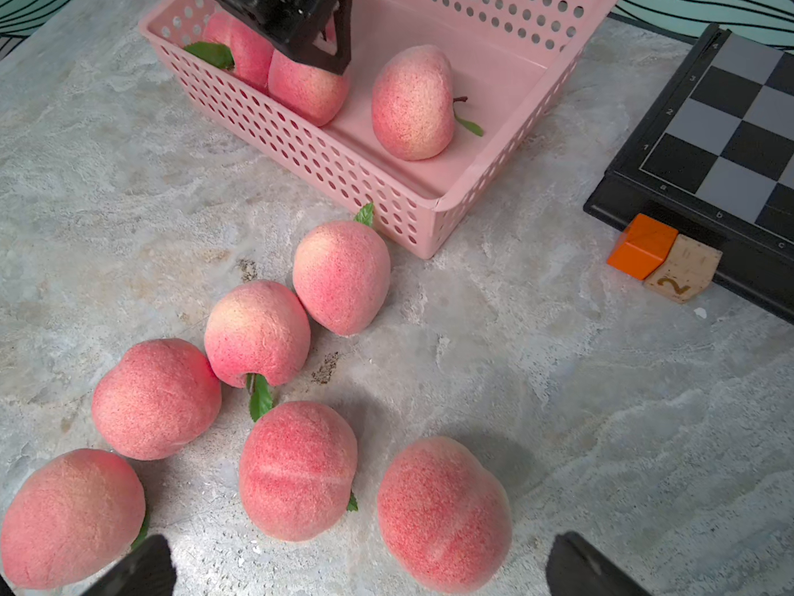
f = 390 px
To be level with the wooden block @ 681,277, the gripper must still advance 0.201 m.
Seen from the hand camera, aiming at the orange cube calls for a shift up.
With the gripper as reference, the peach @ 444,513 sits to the right.
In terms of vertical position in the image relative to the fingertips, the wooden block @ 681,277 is further up.
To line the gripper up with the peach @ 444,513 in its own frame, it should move 0.048 m right and 0.079 m down.
